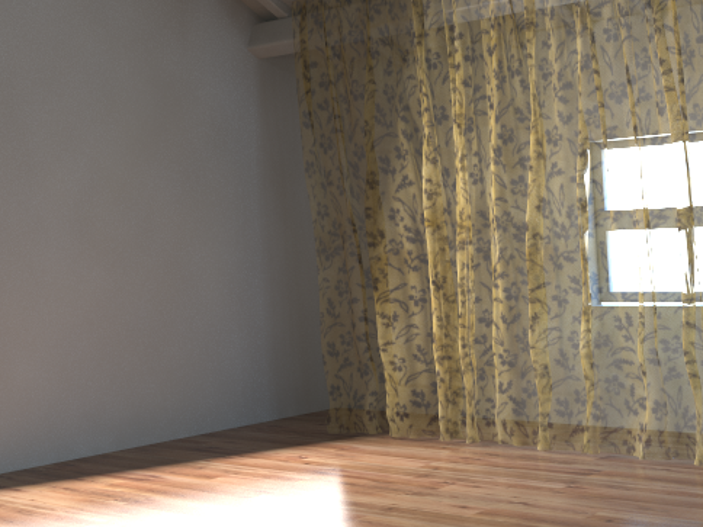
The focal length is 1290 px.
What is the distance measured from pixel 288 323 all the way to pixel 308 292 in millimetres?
285

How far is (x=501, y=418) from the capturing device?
51.3 ft

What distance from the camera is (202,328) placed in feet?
25.4

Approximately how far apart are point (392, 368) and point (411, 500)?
20360 mm

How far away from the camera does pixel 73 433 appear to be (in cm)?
694

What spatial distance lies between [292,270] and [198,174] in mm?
1040

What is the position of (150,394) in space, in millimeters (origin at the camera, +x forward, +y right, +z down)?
(7395, -1158, 754)

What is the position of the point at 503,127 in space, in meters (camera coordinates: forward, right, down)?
(16.26, 1.87, -1.70)

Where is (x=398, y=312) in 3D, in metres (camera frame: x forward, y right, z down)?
(17.49, 0.62, 0.65)

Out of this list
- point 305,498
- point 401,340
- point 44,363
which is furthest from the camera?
point 401,340

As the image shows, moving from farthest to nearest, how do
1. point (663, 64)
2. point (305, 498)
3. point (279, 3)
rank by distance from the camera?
1. point (663, 64)
2. point (279, 3)
3. point (305, 498)

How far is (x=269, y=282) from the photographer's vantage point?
8.23 meters

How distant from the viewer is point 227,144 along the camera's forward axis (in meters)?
7.95

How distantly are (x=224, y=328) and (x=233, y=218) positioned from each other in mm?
686

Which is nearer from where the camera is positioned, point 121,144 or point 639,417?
point 121,144

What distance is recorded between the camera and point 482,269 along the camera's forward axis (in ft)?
54.6

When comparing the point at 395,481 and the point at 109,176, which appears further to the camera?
the point at 109,176

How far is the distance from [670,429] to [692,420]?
30 cm

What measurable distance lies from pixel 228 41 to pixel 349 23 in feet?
32.6

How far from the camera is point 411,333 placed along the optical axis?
17.4 m

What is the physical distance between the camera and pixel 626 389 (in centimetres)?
1499

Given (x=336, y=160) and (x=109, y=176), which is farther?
(x=336, y=160)

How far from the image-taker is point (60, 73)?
22.7ft
